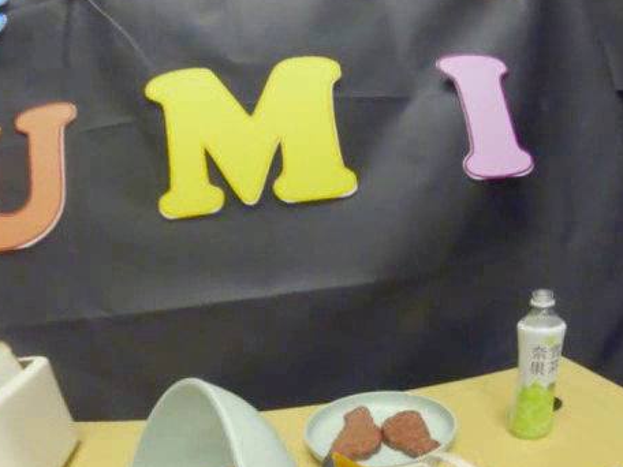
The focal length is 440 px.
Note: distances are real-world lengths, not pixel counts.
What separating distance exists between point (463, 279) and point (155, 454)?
0.73 m

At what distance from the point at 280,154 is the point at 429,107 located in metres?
0.32

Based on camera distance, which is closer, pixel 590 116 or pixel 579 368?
pixel 579 368

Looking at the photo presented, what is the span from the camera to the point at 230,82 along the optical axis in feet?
2.50

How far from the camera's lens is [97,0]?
0.69 m

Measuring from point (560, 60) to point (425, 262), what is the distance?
0.68 meters

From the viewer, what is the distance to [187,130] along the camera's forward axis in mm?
749

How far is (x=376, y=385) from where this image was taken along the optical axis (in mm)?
786

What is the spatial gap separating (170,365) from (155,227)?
28.3 cm

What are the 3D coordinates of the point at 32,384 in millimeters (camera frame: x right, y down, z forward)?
(-363, 212, 452)

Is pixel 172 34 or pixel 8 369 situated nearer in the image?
pixel 8 369

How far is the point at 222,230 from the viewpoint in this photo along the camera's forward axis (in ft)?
2.49

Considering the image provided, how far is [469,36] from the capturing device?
2.759ft

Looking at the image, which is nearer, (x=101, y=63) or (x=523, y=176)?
(x=101, y=63)

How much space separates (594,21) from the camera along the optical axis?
84.1 cm

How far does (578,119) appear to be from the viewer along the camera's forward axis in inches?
33.68

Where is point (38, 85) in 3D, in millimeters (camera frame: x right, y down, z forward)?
(-510, -346, 676)

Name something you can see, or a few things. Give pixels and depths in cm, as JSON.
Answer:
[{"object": "small bottle", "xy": [538, 365], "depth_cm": 46.8}, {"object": "white toaster", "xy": [2, 433], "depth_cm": 35.1}]
